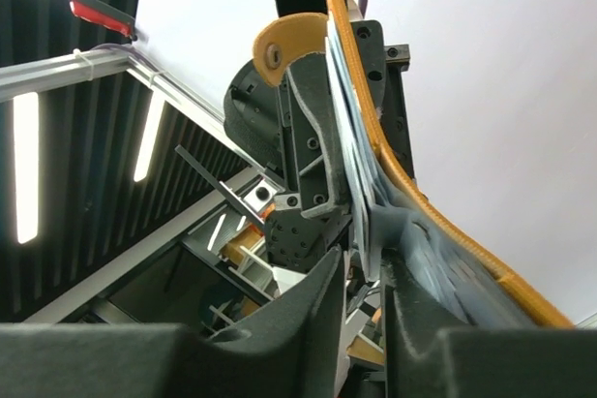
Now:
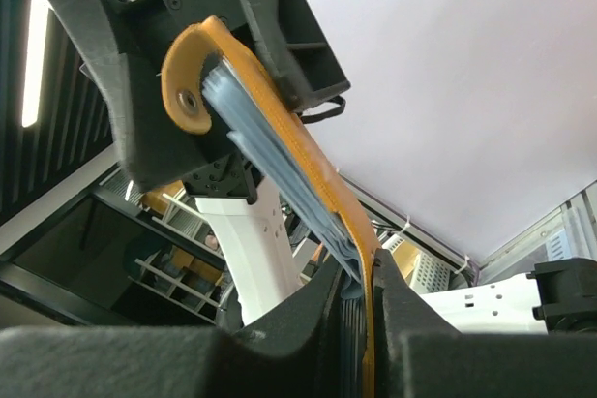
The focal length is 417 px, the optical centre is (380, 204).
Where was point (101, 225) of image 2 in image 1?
[184, 271]
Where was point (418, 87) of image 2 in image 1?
[471, 172]
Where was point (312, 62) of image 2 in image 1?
moved
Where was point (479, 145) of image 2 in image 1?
[533, 230]
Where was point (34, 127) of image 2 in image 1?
[143, 181]
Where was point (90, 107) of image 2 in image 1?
[188, 168]
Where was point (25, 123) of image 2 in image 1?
[136, 178]
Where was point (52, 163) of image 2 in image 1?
[152, 212]
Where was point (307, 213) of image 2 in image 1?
moved
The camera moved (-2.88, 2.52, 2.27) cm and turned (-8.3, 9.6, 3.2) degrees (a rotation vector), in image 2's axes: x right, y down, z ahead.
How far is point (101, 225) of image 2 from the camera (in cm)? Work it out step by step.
In image 1: (184, 271)
Lens distortion: small
Corrected for the turn = (184, 271) rotated by (8.3, -9.6, -3.2) degrees = (97, 227)
Parallax in x = 97 - 101 = -4 px, too small to triangulate
Depth ≈ 405.2 cm
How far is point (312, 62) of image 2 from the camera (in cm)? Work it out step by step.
In image 1: it moved, so can't triangulate
Depth ≈ 19.2 cm
